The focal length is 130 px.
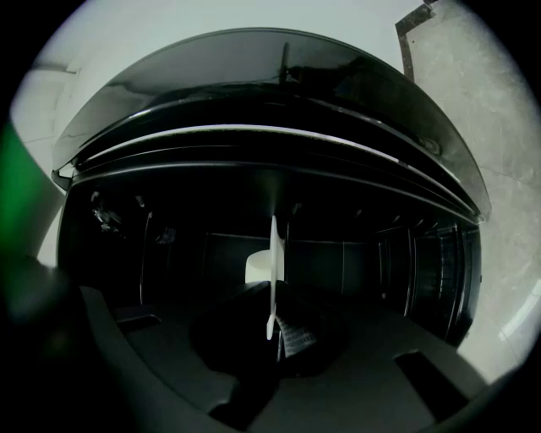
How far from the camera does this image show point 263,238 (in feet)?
1.149

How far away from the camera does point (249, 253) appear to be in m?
0.340

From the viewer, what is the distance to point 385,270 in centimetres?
35.4

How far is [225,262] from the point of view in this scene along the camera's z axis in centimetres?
33.2

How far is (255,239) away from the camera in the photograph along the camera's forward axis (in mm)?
350

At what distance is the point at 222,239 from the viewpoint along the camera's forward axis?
34.4cm

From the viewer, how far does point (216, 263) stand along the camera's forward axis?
1.083ft

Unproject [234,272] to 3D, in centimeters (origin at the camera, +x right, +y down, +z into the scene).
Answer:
(-10.6, 15.6, 32.7)

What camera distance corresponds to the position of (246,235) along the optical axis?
34.6 centimetres

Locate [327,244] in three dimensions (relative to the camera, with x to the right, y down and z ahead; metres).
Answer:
(0.170, 0.090, 0.376)

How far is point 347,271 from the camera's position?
36.2 centimetres
